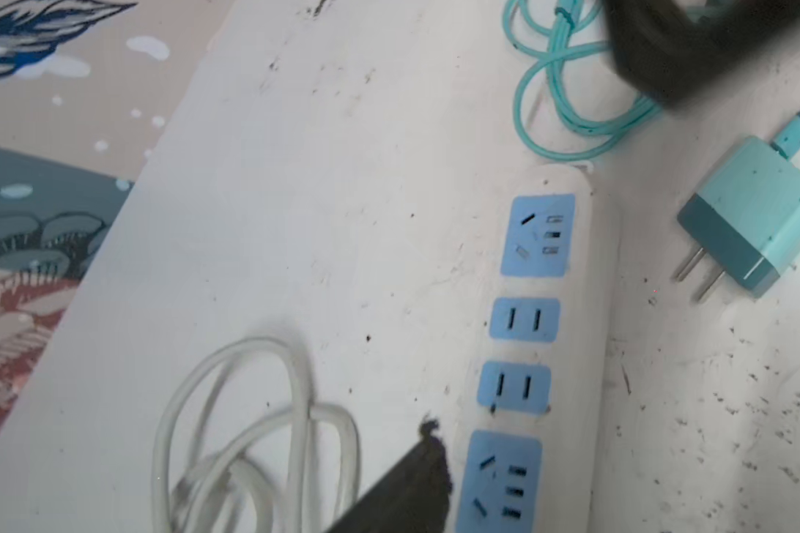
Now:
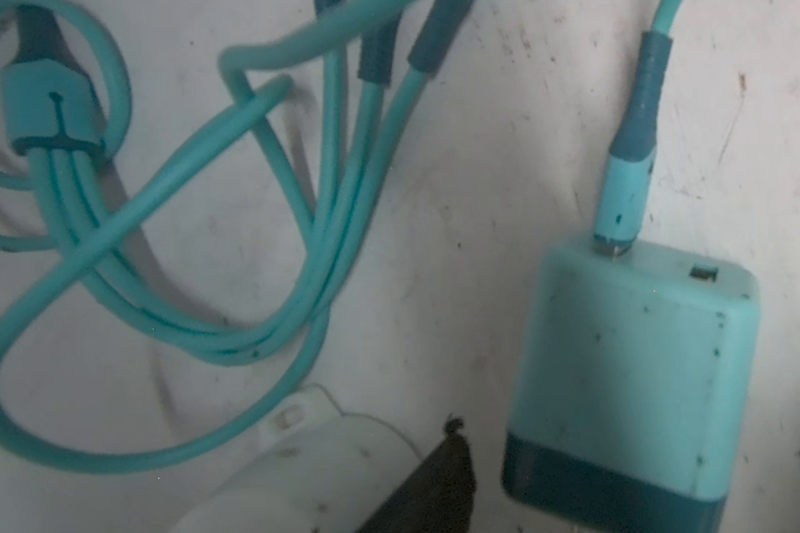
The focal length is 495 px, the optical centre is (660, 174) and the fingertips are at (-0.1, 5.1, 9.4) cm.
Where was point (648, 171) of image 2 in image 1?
out of view
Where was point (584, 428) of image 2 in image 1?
[728, 203]
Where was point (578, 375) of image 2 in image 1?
[737, 182]
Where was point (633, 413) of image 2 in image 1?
[752, 207]
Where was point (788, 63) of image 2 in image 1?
out of view
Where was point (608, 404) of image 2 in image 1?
[743, 199]
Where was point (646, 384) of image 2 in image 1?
[764, 198]
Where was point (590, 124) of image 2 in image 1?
[788, 112]
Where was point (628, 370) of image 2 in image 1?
[759, 190]
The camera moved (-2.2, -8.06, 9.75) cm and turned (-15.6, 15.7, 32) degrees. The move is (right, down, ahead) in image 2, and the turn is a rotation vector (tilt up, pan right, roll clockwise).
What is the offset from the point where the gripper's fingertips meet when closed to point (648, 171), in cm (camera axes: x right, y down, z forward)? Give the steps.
Same point in image 1: out of view, so can't triangulate
Estimated depth ≈ 9.2 cm
Right of the camera = (x − centre x) × depth ÷ focal length = (648 − 660) × 9.2 ÷ 495 = -0.2 cm
Down from the camera = (y − centre y) × depth ÷ focal length = (171 − 174) × 9.2 ÷ 495 = -0.1 cm
From the fingertips = (right, down, depth) − fingertips = (-0.2, -0.1, 9.2) − (-0.1, 5.1, 9.4) = (-0.1, -5.2, -0.2) cm
Is that point where the fingertips would close? no
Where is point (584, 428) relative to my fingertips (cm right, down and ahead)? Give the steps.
Same point in image 1: (728, 203)
Lens distortion: small
With the camera's turn undone = (728, 203) rotated by (15.6, -15.7, -32) degrees = (565, 69)
Parallax in y = 69 − 428 = -359 px
Pixels from centre = 69 − 174 = -105 px
Depth = (focal length × move down − pixels from centre × move ahead) ÷ parallax = (495 × (-8.06) − (-105) × 9.75) ÷ (-359) = (-3989.7 − (-1023.75)) ÷ (-359) = -2965.95 ÷ (-359) = 8.3 cm
Right of the camera ≈ -1.3 cm
Down from the camera ≈ 4.0 cm
From the fingertips = (right, down, depth) − fingertips = (-1.3, 4.0, 8.3) − (-0.1, 5.1, 9.4) = (-1.2, -1.1, -1.1) cm
Is that point where the fingertips would close? maybe
